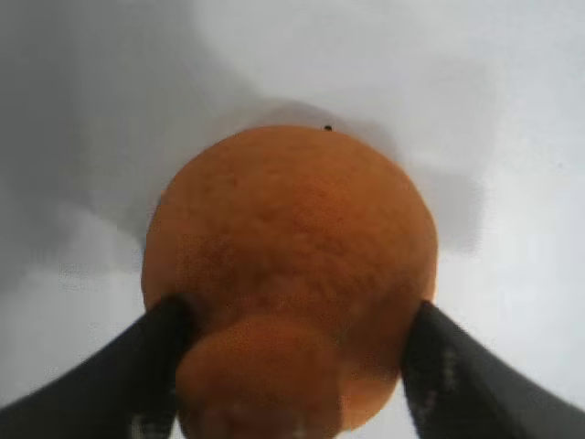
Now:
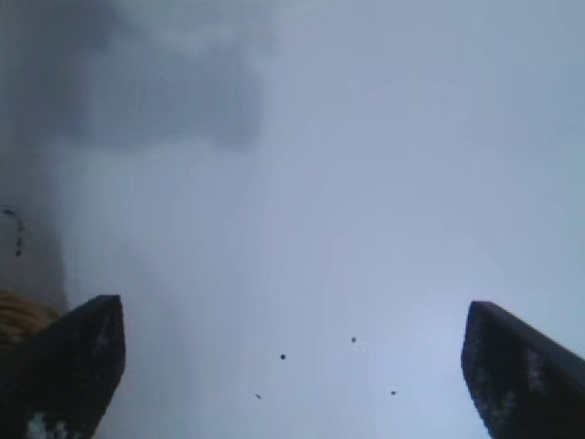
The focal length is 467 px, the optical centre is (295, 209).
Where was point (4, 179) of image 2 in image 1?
out of view
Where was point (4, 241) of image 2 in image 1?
out of view
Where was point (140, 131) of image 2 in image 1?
out of view
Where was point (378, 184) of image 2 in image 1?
out of view
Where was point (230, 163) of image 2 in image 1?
out of view
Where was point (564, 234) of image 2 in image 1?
out of view
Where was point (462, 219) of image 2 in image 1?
out of view
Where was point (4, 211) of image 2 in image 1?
out of view
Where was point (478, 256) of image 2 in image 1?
out of view
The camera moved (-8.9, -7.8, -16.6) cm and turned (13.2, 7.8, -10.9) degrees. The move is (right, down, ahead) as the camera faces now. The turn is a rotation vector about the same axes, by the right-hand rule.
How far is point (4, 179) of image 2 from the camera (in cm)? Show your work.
In image 1: out of view, so can't triangulate
Estimated depth ≈ 29.7 cm
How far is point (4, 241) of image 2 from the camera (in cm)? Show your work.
In image 1: out of view, so can't triangulate
Estimated depth ≈ 29.2 cm
